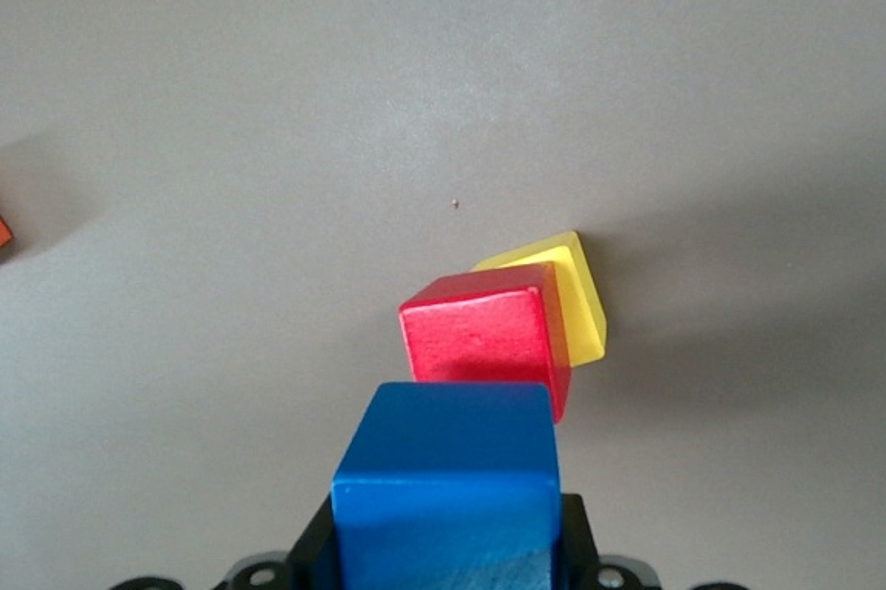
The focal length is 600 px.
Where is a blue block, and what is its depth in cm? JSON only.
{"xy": [448, 493], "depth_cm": 13.2}
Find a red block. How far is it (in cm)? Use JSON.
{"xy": [479, 326], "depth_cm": 19.9}
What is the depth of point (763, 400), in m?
0.29
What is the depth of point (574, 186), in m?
0.28
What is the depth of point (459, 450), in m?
0.14
